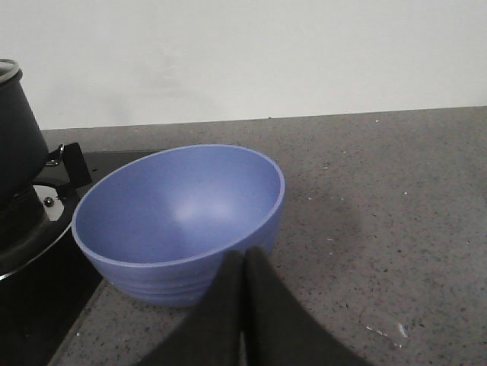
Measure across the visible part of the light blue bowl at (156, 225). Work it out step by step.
Actual size ≈ 14.4 cm
Edge pixels: (101, 274), (267, 158)
Size in the image = √((267 - 101)² + (274 - 158)²) = 203 px
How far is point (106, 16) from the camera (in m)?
0.522
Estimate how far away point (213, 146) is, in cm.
32.5
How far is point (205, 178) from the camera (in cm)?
33.5
